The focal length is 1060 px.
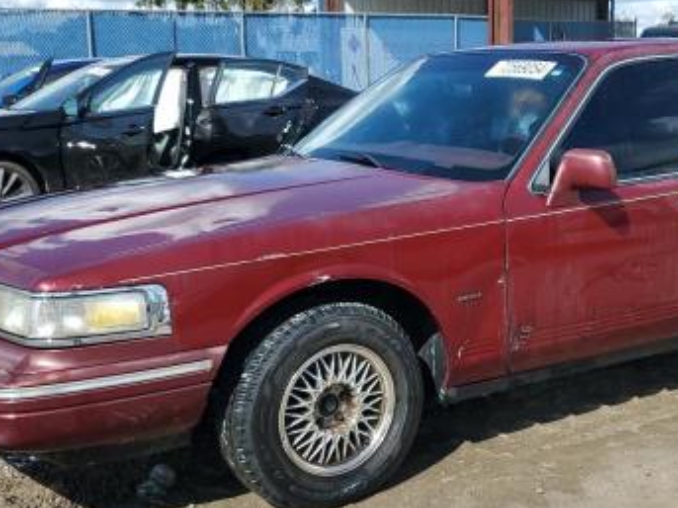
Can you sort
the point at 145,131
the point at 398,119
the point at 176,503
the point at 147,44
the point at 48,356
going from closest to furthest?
1. the point at 48,356
2. the point at 176,503
3. the point at 398,119
4. the point at 145,131
5. the point at 147,44

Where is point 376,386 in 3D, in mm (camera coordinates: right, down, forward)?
(139, 490, 3910)

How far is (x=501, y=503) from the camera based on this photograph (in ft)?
12.7

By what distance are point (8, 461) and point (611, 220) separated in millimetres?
2560

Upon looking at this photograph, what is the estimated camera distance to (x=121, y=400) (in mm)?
3428

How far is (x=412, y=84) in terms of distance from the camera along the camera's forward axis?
499 cm

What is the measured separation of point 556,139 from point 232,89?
225 inches

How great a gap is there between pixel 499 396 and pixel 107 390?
2.31 metres

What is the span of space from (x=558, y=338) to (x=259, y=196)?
1.33m

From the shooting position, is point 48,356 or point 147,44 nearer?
point 48,356

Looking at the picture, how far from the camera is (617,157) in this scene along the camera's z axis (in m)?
4.41

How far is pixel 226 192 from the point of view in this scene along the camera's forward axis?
4.04 m

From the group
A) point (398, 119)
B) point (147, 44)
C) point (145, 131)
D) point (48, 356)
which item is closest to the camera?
point (48, 356)

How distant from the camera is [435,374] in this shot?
4.06 m

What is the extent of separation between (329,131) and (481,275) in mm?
1340

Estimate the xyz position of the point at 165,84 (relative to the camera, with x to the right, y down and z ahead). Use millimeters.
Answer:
(-1506, -1481, 9562)

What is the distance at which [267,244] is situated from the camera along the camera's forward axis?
3.63m

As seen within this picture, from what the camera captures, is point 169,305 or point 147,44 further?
point 147,44

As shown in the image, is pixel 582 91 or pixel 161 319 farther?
pixel 582 91

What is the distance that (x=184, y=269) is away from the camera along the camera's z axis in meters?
3.49

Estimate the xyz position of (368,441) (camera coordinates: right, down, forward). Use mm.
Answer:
(110, 701, 3936)

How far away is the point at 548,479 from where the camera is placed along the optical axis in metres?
4.07

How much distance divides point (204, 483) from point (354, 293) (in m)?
0.99
